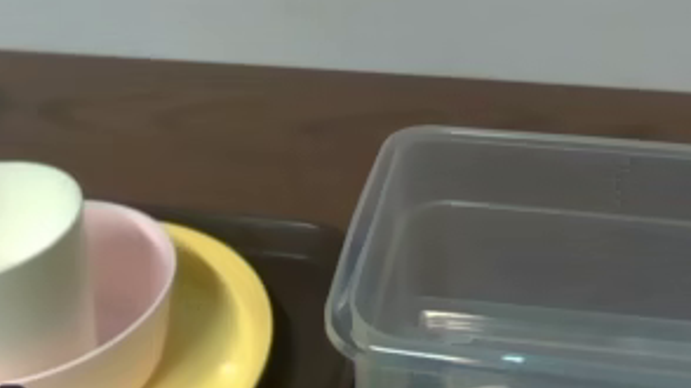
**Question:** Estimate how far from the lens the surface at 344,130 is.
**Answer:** Estimated at 53.5cm.

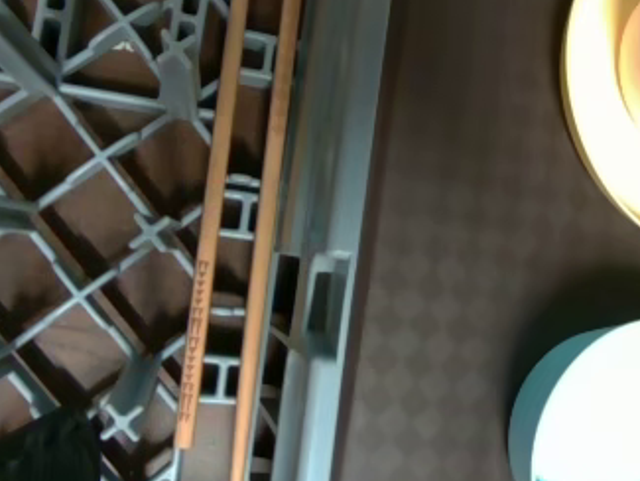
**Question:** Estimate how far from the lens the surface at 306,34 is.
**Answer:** Estimated at 26.2cm.

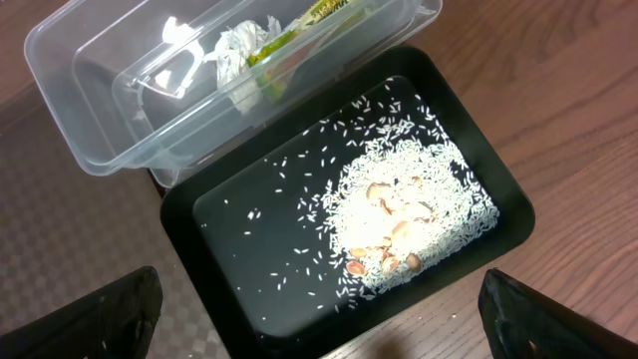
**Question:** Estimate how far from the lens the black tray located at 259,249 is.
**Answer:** Estimated at 31.0cm.

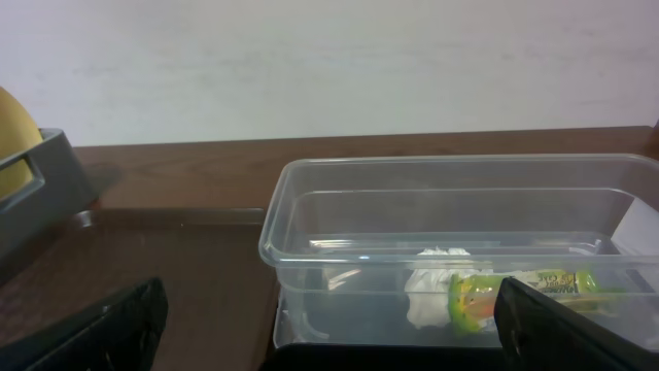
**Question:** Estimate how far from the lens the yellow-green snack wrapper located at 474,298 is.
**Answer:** Estimated at 25.2cm.

